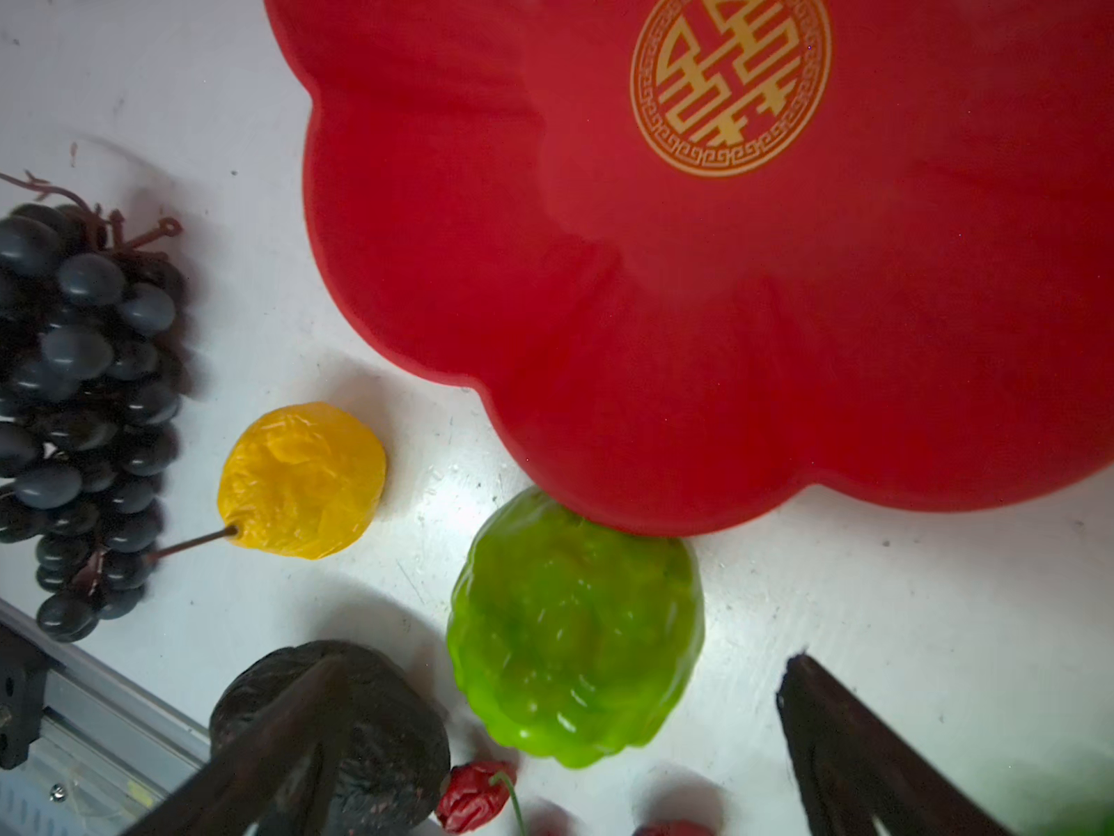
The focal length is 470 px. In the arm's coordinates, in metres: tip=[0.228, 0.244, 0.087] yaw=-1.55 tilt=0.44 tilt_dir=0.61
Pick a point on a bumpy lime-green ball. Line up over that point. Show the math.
Bumpy lime-green ball: at (576, 625)
Where the gripper would land: (582, 630)
Gap right in the image ≈ -0.001 m
Gap up in the image ≈ 0.001 m
Image right, in the arm's axes = (cos(yaw), sin(yaw)) = (cos(-1.55), sin(-1.55)) = (0.021, -1.000)
Image up, in the arm's axes = (-sin(yaw), cos(yaw)) = (1.000, 0.021)
Move = gap right * image right + gap up * image up = -0.001 * (0.021, -1.000) + 0.001 * (1.000, 0.021) = (0.001, 0.001) m
Goal = tip + move = (0.228, 0.244) + (0.001, 0.001) = (0.229, 0.245) m
Distance to move = sqrt(0.001^2 + 0.001^2) = 0.001 m
Lined up to begin with (within 0.02 m)? 0.001 < 0.02, so yes
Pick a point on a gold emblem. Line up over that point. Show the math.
Gold emblem: at (729, 74)
Where the gripper would land: (582, 630)
Gap right in the image ≈ 0.035 m
Gap up in the image ≈ 0.145 m
Image right, in the arm's axes = (cos(yaw), sin(yaw)) = (cos(-1.55), sin(-1.55)) = (0.021, -1.000)
Image up, in the arm's axes = (-sin(yaw), cos(yaw)) = (1.000, 0.021)
Move = gap right * image right + gap up * image up = 0.035 * (0.021, -1.000) + 0.145 * (1.000, 0.021) = (0.146, -0.032) m
Goal = tip + move = (0.228, 0.244) + (0.146, -0.032) = (0.374, 0.212) m
Distance to move = sqrt(0.146^2 + (-0.032)^2) = 0.149 m
Lined up to begin with (within 0.02 m)? 0.149 >= 0.02, so no
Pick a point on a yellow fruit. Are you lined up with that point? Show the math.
Yellow fruit: at (307, 465)
Where the gripper would land: (582, 630)
Gap right in the image ≈ -0.099 m
Gap up in the image ≈ 0.029 m
Image right, in the arm's axes = (cos(yaw), sin(yaw)) = (cos(-1.55), sin(-1.55)) = (0.021, -1.000)
Image up, in the arm's axes = (-sin(yaw), cos(yaw)) = (1.000, 0.021)
Move = gap right * image right + gap up * image up = -0.099 * (0.021, -1.000) + 0.029 * (1.000, 0.021) = (0.027, 0.100) m
Goal = tip + move = (0.228, 0.244) + (0.027, 0.100) = (0.255, 0.344) m
Distance to move = sqrt(0.027^2 + 0.100^2) = 0.104 m
Lined up (within 0.02 m)? 0.104 >= 0.02, so no
